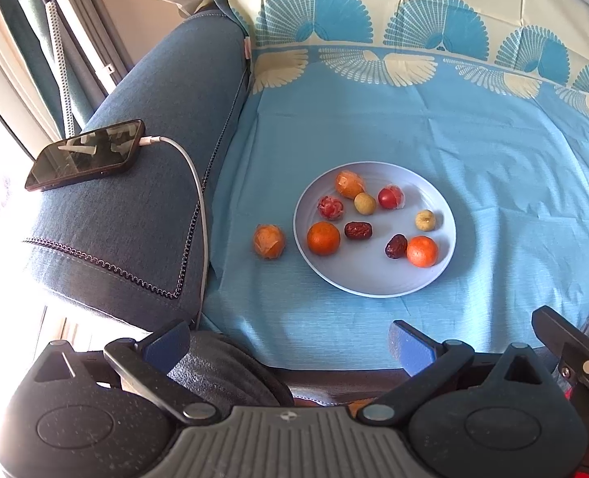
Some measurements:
Please report how much more distance separates the camera from the blue sheet seen at (504, 159) than from the plate seen at (442, 254). (in centimetres) Leave out the unit.
8.5
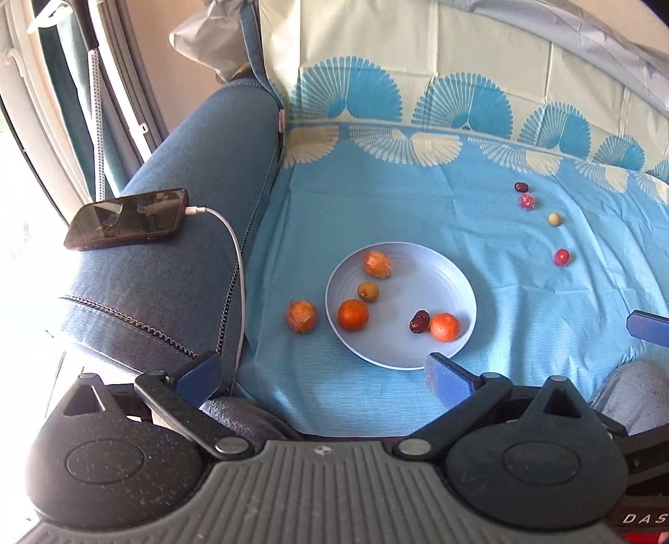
Please report how much more distance separates the camera from the spot at (473, 224) than from the phone seen at (126, 219). (in centimetres) Leave out the unit.
20.2
